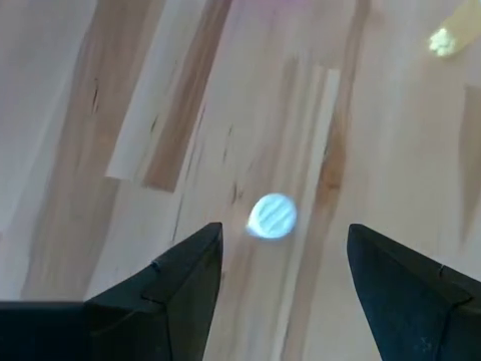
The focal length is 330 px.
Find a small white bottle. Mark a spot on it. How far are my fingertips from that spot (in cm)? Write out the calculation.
Where the fingertips would meet: at (291, 240), depth ≈ 11.0 cm
Small white bottle: at (272, 217), depth ≈ 13.4 cm
Forward = object depth - fingertip depth = 13.4 - 11.0 = 2.4 cm
Right of the fingertips ≈ -0.6 cm
Down from the fingertips ≈ -0.5 cm
Total distance = √(forward² + right² + down²) = √(2.4² + (-0.6)² + (-0.5)²) = 2.5 cm
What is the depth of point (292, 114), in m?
0.223
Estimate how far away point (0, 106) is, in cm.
20.5
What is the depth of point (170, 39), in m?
0.223
